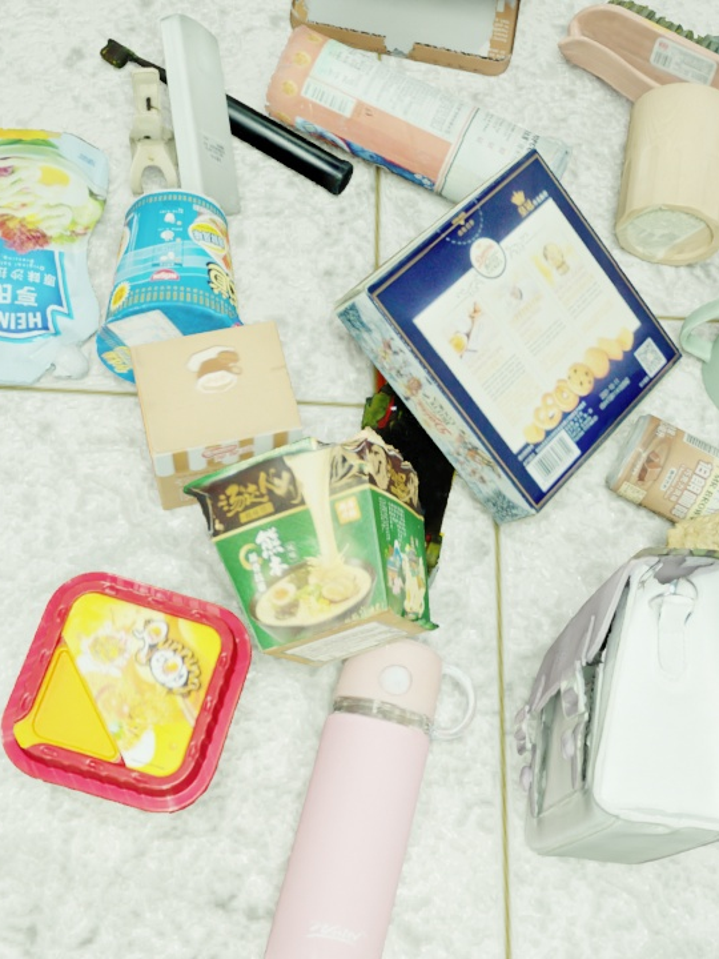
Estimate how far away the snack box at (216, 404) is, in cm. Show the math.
Edge pixels: (155, 342), (192, 503)
True span ≈ 10.6 cm
Span in the image = √((192 − 155)² + (503 − 342)²) = 165 px
Focal length ≈ 1220 px
Depth = focal length × true span / span in the image = 1220 × 10.6 / 165 = 78.4 cm
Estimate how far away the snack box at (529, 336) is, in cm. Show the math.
Edge pixels: (432, 226), (601, 446)
True span ≈ 18.3 cm
Span in the image = √((601 − 432)² + (446 − 226)²) = 277 px
Depth = focal length × true span / span in the image = 1220 × 18.3 / 277 = 80.6 cm
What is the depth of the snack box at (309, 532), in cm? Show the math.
Edge pixels: (287, 445), (361, 652)
True span ≈ 12.7 cm
Span in the image = √((361 − 287)² + (652 − 445)²) = 220 px
Depth = focal length × true span / span in the image = 1220 × 12.7 / 220 = 70.4 cm
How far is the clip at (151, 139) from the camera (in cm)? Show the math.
Edge pixels: (150, 68), (166, 187)
True span ≈ 8.4 cm
Span in the image = √((166 − 150)² + (187 − 68)²) = 120 px
Depth = focal length × true span / span in the image = 1220 × 8.4 / 120 = 85.4 cm
